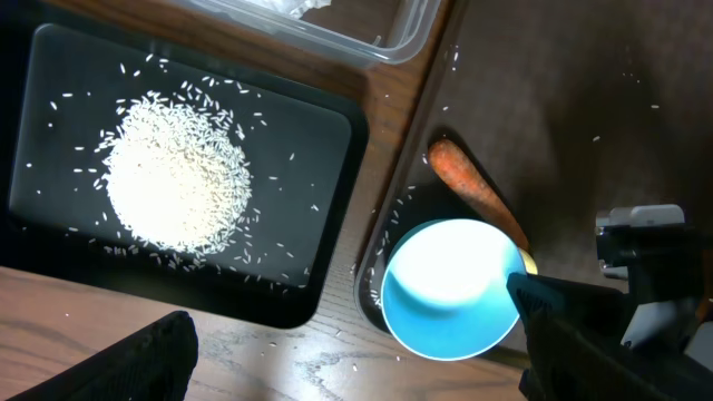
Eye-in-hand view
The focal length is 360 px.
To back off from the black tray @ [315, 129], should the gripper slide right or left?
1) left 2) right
2

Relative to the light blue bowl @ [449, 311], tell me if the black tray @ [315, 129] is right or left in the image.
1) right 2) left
2

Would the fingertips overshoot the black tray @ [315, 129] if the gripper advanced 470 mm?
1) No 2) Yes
2

